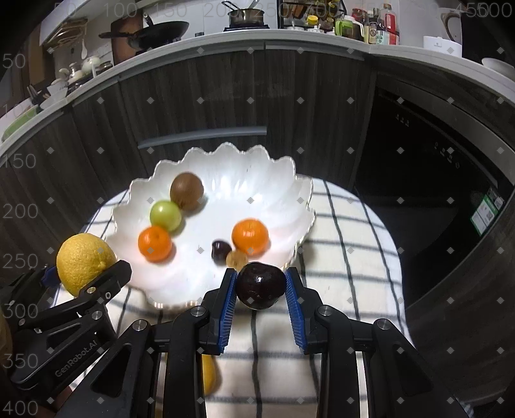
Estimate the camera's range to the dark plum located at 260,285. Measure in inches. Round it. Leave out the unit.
4

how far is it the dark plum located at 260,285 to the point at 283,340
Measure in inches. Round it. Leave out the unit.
5

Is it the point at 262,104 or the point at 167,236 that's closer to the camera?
point at 167,236

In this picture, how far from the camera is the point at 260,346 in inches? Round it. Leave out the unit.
7

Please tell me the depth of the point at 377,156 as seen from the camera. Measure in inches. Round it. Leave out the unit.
24

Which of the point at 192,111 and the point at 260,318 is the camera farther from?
point at 192,111

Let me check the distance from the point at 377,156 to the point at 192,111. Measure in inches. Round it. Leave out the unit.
28

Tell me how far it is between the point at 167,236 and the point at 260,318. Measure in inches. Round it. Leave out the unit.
6

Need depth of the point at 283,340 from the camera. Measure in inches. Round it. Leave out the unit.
7

